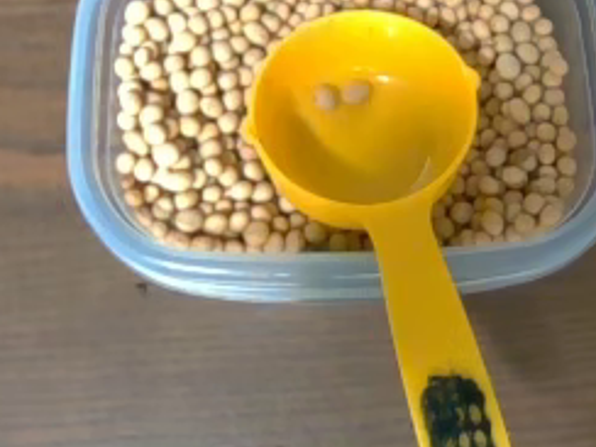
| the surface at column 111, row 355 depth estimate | 28.7 cm |
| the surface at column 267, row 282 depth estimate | 21.7 cm |
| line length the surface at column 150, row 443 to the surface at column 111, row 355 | 3.3 cm |
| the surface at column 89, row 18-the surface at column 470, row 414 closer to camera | the surface at column 470, row 414 |
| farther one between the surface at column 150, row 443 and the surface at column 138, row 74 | the surface at column 150, row 443 |
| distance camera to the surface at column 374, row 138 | 24.9 cm |
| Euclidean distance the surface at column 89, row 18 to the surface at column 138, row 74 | 2.1 cm |
